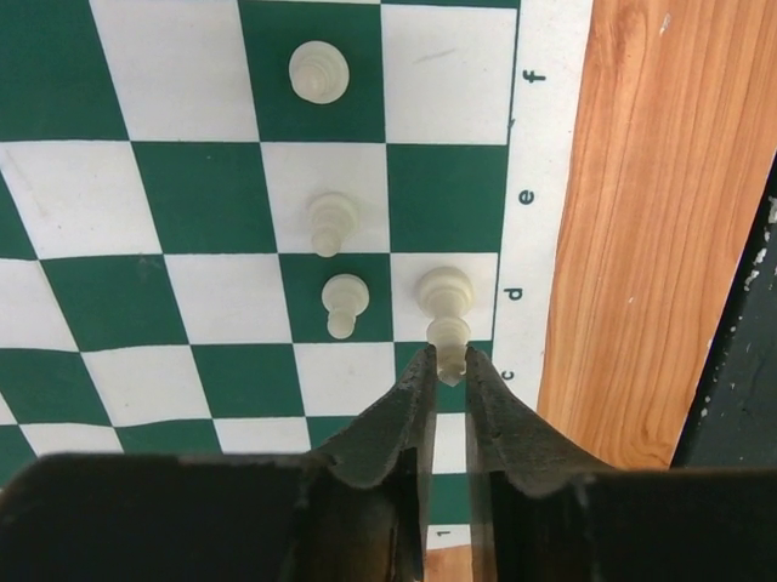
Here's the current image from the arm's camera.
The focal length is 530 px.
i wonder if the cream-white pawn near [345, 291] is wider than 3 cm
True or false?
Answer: false
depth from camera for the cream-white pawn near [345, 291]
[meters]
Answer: Depth: 0.178 m.
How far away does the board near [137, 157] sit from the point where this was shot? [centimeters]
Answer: Close to 15.3 cm.
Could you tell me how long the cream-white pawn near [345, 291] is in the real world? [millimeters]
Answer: About 21 mm.
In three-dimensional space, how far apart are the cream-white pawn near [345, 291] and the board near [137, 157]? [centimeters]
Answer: roughly 7.3 cm
